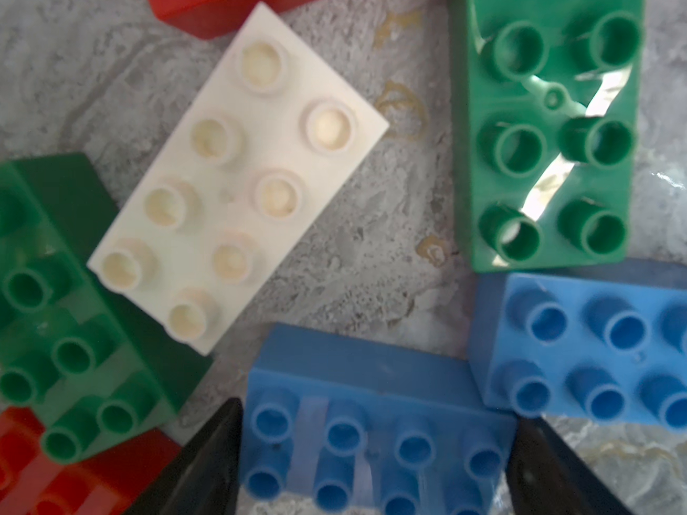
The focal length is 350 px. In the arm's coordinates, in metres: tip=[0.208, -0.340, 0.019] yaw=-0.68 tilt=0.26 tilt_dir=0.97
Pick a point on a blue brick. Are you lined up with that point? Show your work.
Blue brick: pixel (353, 376)
Where the gripper would land: (375, 410)
Error right in the image ≈ -0.004 m
Error up in the image ≈ 0.016 m
Image right, in the arm's axes = (cos(yaw), sin(yaw)) = (cos(-0.68), sin(-0.68)) = (0.778, -0.629)
Image up, in the arm's axes = (-sin(yaw), cos(yaw)) = (0.629, 0.778)
Move = error right * image right + error up * image up = -0.004 * (0.778, -0.629) + 0.016 * (0.629, 0.778) = (0.007, 0.015) m
Goal = tip + move = (0.208, -0.340) + (0.007, 0.015) = (0.215, -0.325) m
Length of the move = sqrt(0.007^2 + 0.015^2) = 0.017 m
Lined up (within 0.02 m)? 0.017 < 0.02, so yes
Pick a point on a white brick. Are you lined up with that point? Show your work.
White brick: pixel (233, 174)
Where the gripper would land: (375, 410)
Error right in the image ≈ -0.027 m
Error up in the image ≈ 0.062 m
Image right, in the arm's axes = (cos(yaw), sin(yaw)) = (cos(-0.68), sin(-0.68)) = (0.778, -0.629)
Image up, in the arm's axes = (-sin(yaw), cos(yaw)) = (0.629, 0.778)
Move = error right * image right + error up * image up = -0.027 * (0.778, -0.629) + 0.062 * (0.629, 0.778) = (0.018, 0.065) m
Goal = tip + move = (0.208, -0.340) + (0.018, 0.065) = (0.226, -0.275) m
Length of the move = sqrt(0.018^2 + 0.065^2) = 0.067 m
Lined up (within 0.02 m)? 0.067 >= 0.02, so no
